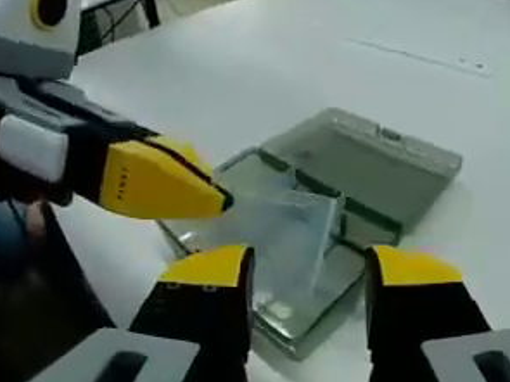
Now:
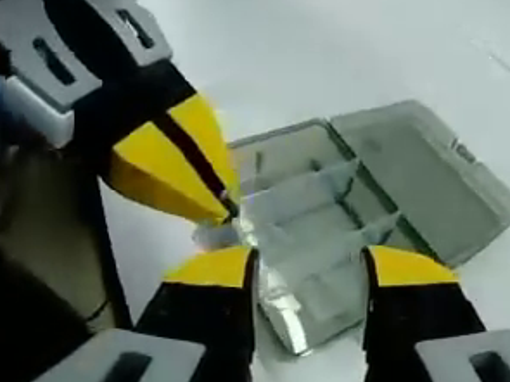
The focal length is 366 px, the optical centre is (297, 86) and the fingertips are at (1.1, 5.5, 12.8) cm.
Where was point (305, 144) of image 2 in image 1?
[244, 171]
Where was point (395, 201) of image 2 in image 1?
[336, 188]
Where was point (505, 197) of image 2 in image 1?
[440, 155]
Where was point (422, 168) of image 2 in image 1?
[354, 158]
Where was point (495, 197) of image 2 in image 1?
[430, 159]
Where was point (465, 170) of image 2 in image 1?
[396, 147]
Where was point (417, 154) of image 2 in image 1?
[346, 149]
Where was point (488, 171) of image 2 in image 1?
[417, 141]
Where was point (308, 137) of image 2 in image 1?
[245, 165]
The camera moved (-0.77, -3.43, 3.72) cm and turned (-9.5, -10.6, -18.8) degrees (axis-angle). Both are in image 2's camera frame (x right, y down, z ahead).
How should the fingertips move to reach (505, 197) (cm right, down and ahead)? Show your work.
Same point in image 1: (440, 155)
Lens distortion: too large to triangulate
Estimated depth ≈ 27.8 cm
Right of the camera ≈ 18.6 cm
Down from the camera ≈ 10.0 cm
From the fingertips = (right, down, depth) − fingertips = (18.6, 10.0, 27.8) − (1.1, 5.5, 12.8) = (17.5, 4.5, 15.0) cm
Would closing now pinch that exact spot? no
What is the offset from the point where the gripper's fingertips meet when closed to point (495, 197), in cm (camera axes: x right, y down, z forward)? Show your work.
Same point in image 1: (430, 159)
Lens distortion: too large to triangulate
Estimated depth ≈ 28.2 cm
Right of the camera ≈ 17.7 cm
Down from the camera ≈ 10.0 cm
From the fingertips = (right, down, depth) − fingertips = (17.7, 10.0, 28.2) − (1.1, 5.5, 12.8) = (16.6, 4.5, 15.4) cm
Would closing now pinch that exact spot? no
